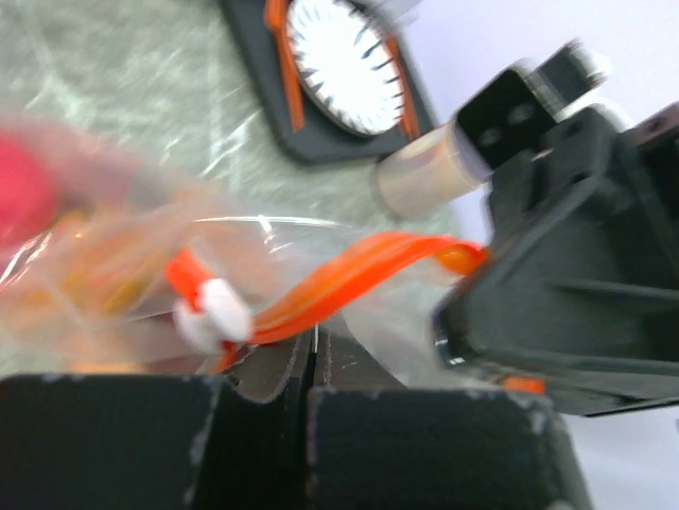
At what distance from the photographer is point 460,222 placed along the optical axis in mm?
664

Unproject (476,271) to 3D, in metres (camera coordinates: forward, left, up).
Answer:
(0.098, -0.033, -0.003)

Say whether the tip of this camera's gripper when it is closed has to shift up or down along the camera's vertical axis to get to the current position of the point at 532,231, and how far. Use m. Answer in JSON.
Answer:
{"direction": "up", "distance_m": 0.025}

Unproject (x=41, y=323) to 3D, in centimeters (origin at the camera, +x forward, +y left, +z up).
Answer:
(24.3, 17.5, -3.9)

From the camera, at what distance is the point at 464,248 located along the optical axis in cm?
10.4

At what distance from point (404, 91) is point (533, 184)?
537 millimetres

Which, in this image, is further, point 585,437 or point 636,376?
point 585,437

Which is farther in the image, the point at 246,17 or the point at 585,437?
the point at 585,437

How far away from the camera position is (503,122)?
7.76 inches

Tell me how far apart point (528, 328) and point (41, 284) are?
27.1 cm

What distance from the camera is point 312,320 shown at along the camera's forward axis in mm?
99

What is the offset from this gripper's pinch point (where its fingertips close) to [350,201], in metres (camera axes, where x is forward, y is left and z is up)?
(0.338, -0.021, 0.084)

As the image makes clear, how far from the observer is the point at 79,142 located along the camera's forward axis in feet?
0.968

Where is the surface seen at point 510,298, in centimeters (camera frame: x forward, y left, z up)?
(9.0, -3.8, -0.9)

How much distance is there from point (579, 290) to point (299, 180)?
1.180ft

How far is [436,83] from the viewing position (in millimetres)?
702

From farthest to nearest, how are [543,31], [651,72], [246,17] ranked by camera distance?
[543,31] → [651,72] → [246,17]

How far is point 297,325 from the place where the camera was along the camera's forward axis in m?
0.100

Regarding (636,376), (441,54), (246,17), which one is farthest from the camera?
(441,54)

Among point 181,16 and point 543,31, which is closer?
point 181,16

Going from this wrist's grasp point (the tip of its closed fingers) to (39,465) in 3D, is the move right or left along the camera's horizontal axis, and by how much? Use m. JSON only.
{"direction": "left", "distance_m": 0.016}

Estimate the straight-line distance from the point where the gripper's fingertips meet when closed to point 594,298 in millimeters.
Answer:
84

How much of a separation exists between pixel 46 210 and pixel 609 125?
0.308 m

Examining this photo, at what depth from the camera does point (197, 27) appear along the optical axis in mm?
403

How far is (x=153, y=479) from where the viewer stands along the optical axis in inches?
1.15

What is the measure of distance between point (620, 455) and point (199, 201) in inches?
26.07

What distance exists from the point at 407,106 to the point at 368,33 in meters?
0.119
